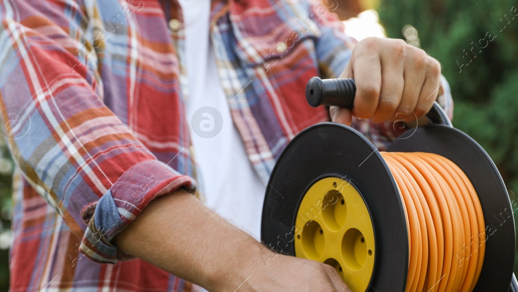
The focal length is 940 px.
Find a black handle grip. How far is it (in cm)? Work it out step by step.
Pixel: (348, 96)
Opposite edges: (306, 87), (449, 118)
Span in pixels = √((449 - 306)² + (118 - 87)²) = 146 px
True span ≈ 15.6 cm
Distance from the camera = focal length · true span / span in pixels = 940 · 15.6 / 146 = 100.4 cm
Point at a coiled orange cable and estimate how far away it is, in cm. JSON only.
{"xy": [437, 239], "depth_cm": 97.1}
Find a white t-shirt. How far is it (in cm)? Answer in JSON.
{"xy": [233, 204], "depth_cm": 117.0}
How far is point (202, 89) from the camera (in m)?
1.22
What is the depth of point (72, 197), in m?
0.94
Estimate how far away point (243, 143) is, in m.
1.19
